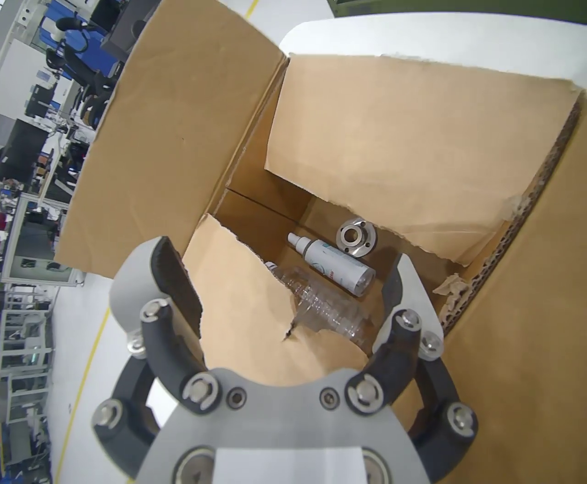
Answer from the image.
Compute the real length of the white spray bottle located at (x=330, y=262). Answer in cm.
It comes to about 13.7cm.
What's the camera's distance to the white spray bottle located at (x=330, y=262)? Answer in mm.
About 288mm.
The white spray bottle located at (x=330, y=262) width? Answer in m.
About 0.039m, judging by the image.
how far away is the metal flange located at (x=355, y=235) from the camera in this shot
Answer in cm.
Roughly 30.9cm from the viewpoint.
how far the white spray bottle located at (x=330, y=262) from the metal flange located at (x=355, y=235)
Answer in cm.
Approximately 5.7cm.
